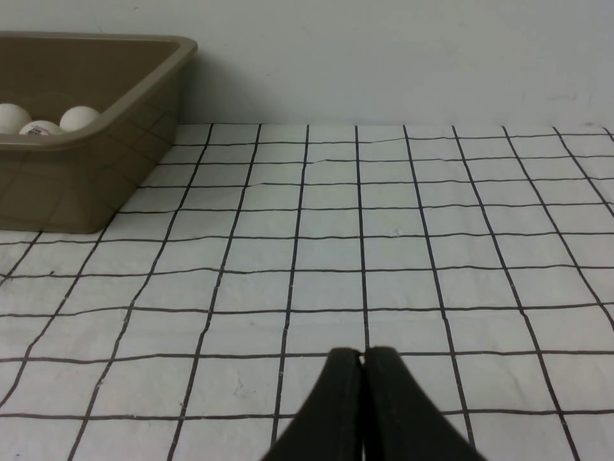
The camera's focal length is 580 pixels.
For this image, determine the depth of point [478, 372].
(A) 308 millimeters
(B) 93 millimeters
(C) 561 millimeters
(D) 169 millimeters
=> (A)
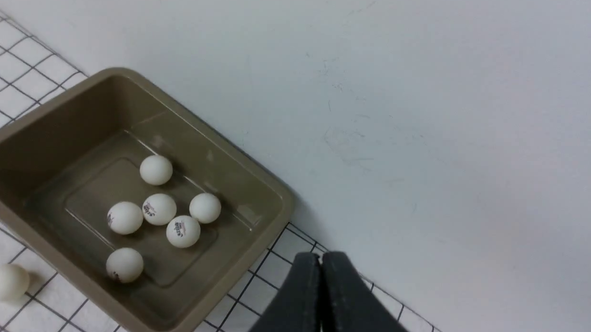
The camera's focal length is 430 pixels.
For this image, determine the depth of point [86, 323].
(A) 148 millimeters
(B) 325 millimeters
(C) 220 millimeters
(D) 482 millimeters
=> (D)
